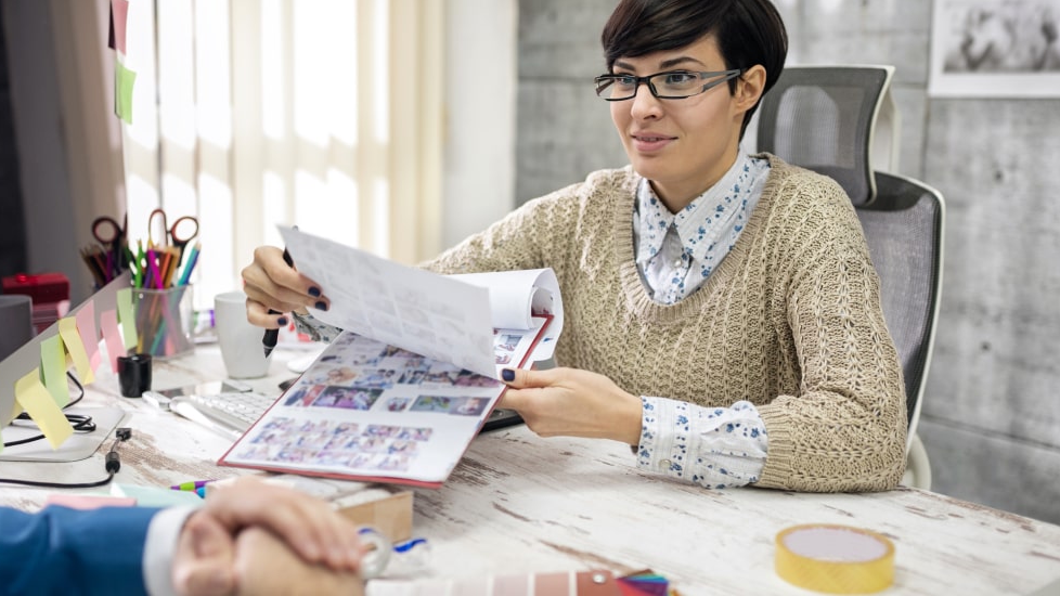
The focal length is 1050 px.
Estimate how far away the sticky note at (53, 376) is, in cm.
126.7
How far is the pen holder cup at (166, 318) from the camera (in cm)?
175.9
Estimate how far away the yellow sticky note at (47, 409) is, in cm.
121.8
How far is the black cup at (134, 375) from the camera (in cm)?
155.0
